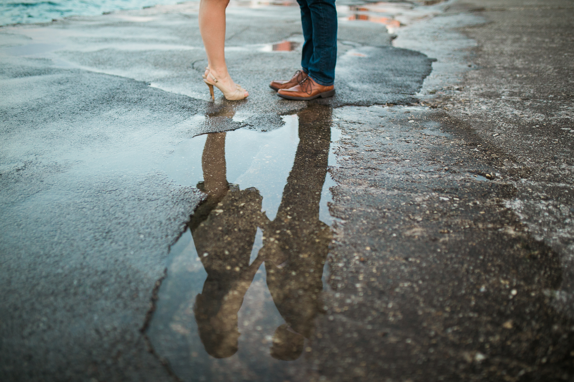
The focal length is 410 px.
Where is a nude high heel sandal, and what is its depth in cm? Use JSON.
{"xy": [225, 90], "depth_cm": 202.1}
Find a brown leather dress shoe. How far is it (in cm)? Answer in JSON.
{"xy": [307, 90], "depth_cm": 207.1}
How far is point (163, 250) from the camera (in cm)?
113.9
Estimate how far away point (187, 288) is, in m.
1.06
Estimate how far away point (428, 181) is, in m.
1.40
